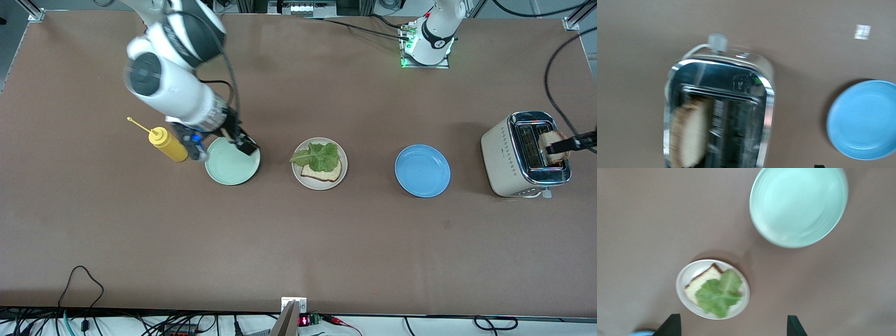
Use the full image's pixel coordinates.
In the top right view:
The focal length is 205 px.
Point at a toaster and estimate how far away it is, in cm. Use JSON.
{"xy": [717, 122], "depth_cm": 30.2}
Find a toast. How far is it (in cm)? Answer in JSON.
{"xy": [689, 134], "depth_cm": 27.8}
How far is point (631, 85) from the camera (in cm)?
47.5
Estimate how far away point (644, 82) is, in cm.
47.2
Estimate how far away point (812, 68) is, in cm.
45.9
